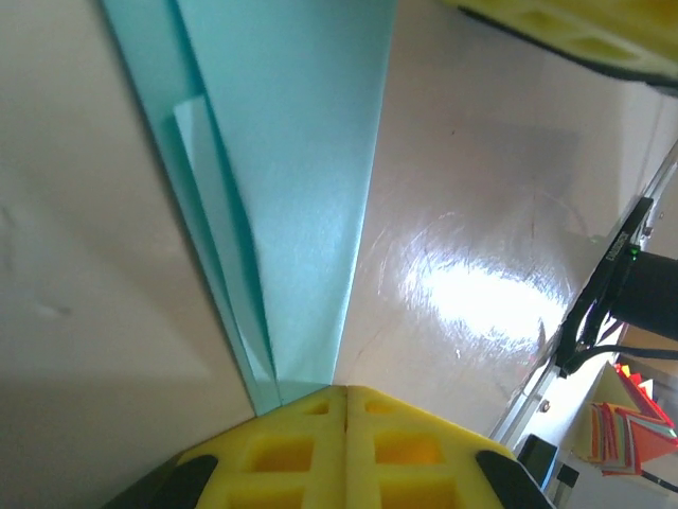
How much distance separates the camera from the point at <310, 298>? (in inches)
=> 3.0 inches
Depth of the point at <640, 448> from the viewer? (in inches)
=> 24.4 inches
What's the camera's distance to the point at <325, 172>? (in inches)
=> 2.7 inches
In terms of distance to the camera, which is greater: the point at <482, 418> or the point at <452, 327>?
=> The point at <482, 418>
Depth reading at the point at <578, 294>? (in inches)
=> 11.8 inches
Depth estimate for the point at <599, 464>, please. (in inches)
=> 26.6 inches
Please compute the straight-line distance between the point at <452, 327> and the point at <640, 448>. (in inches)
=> 27.3 inches
